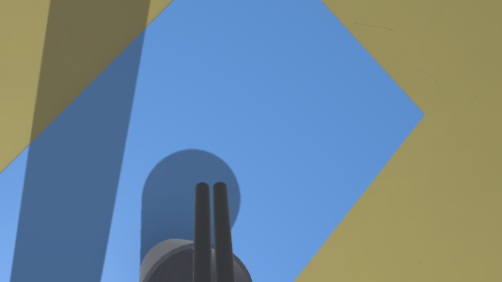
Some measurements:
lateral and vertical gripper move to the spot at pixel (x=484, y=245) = right 0.27 meters / down 0.22 meters
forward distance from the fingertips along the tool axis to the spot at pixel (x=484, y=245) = 0.23 meters
